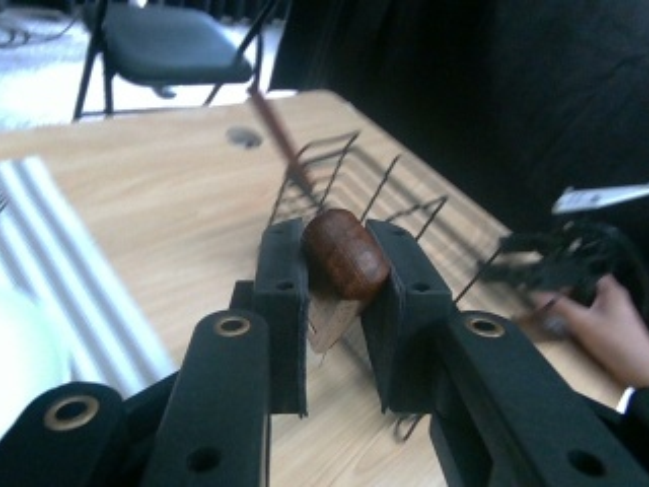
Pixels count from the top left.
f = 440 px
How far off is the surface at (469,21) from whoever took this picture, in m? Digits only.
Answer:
1.40
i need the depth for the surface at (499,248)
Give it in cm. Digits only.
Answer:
59
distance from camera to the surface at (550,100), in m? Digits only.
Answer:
1.30
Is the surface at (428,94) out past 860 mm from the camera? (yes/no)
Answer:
yes
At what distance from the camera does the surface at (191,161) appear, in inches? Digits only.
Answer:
20
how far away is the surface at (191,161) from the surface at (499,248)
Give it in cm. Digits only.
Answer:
41
